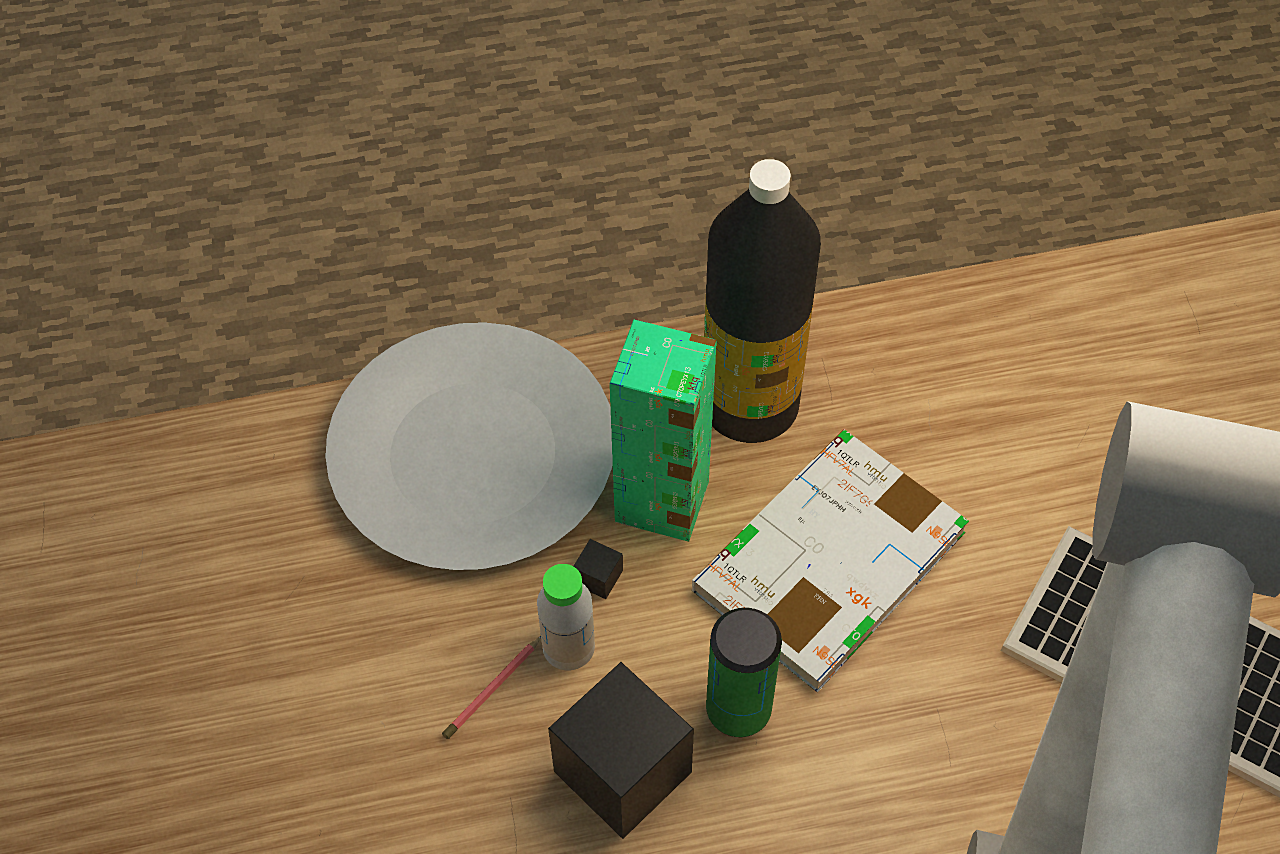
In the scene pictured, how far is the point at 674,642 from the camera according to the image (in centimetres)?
143.4

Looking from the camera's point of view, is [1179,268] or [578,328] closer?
[1179,268]

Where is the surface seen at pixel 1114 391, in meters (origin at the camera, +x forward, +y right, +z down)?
(1.561, 0.425, -0.032)

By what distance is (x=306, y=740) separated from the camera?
139.1 cm

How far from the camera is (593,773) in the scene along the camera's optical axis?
128.2cm

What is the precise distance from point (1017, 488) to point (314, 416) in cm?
62.2

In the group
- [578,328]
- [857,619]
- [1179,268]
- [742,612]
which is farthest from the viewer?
[578,328]

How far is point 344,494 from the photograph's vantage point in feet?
4.874

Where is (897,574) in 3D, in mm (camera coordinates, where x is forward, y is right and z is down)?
(1442, 213, 122)

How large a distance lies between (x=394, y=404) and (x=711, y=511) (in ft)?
0.981

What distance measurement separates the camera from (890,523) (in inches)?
57.76

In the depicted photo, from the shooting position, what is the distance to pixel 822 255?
8.140 ft

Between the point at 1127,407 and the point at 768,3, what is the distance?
1.964m

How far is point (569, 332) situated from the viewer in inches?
95.01

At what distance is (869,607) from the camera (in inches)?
56.14

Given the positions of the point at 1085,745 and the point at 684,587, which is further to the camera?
the point at 684,587

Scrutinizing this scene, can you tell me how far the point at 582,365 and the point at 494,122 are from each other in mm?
1152
